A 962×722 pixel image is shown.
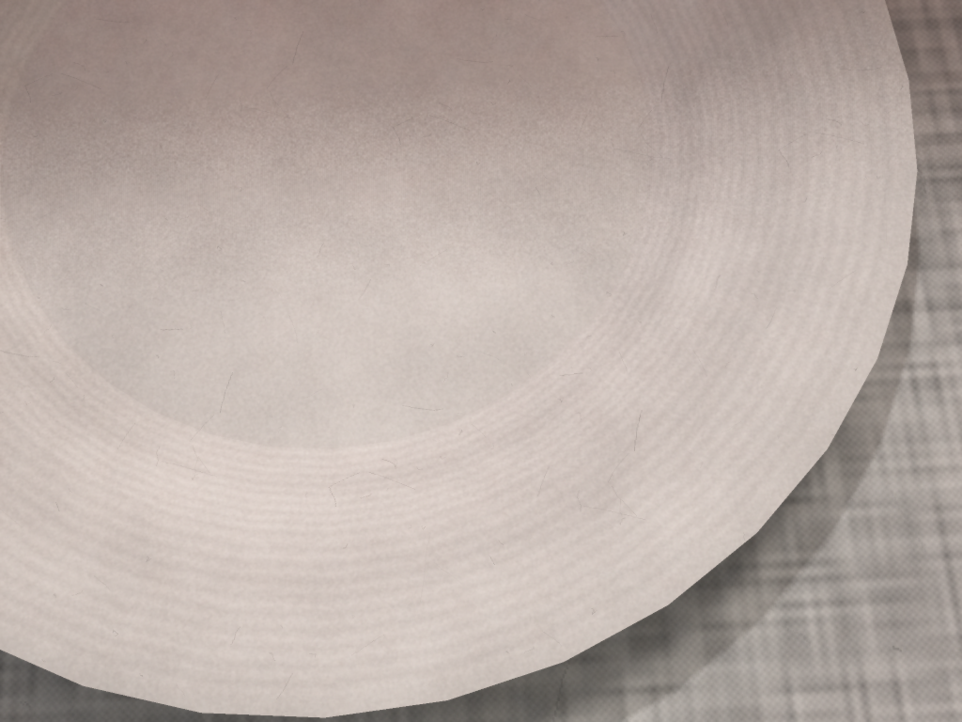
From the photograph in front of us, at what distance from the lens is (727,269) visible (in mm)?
228

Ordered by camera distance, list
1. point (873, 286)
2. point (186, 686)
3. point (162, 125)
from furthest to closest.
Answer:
point (162, 125) > point (873, 286) > point (186, 686)

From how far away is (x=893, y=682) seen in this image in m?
0.21

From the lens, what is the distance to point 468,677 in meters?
0.20

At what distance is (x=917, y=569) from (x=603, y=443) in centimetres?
6.0

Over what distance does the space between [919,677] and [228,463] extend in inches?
4.88

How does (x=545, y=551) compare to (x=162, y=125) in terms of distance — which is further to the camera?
(x=162, y=125)

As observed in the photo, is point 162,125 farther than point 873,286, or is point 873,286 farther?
point 162,125

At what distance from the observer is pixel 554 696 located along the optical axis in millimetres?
211

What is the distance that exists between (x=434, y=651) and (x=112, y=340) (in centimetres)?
8.4

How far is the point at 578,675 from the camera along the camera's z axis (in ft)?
0.70

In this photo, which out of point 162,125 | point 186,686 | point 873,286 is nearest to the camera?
point 186,686

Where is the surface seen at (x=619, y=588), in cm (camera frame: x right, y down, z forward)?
(2.2, 3.7, 20.2)

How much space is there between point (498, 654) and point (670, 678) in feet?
0.11

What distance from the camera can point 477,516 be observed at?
0.21m

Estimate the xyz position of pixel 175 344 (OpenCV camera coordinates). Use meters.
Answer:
(-0.056, -0.003, 0.229)

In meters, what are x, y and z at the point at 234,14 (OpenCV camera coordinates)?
(-0.050, -0.070, 0.254)

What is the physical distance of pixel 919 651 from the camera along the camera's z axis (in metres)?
0.21

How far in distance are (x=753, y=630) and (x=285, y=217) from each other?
0.11 m

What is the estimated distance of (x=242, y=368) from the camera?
22.7 cm

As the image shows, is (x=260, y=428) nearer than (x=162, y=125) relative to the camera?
Yes

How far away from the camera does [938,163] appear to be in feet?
0.81

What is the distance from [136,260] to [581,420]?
88 millimetres
